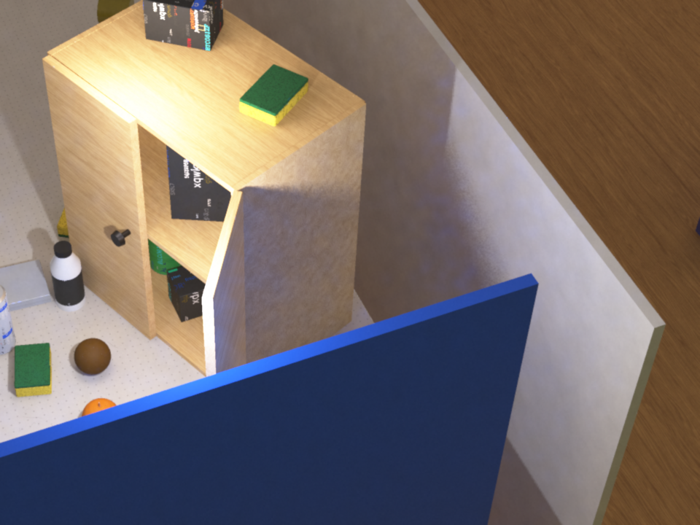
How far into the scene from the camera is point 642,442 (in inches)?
125.53

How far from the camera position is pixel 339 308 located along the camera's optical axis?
243.8 cm

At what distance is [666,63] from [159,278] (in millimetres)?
2102

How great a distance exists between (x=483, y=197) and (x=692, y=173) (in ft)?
4.83

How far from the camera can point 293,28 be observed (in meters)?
3.20

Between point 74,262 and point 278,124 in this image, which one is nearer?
point 278,124

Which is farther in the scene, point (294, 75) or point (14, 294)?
point (14, 294)

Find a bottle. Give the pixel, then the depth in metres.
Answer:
(67,278), 2.423 metres

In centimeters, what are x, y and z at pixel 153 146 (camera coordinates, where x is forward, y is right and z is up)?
(240.5, -33.4, 19.7)

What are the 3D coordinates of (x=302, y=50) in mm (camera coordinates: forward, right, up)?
(3190, -108, 478)

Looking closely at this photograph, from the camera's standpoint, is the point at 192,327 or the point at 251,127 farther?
the point at 192,327

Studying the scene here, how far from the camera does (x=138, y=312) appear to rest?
242.1cm

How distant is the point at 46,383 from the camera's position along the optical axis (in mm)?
2342

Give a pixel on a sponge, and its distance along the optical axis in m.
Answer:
(33, 370), 2.359 m

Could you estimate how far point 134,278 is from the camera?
7.736ft

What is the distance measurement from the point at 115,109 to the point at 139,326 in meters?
0.49

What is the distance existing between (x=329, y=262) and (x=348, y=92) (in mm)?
311

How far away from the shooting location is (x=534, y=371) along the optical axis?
2.50 meters

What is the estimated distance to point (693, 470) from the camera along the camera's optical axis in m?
3.14
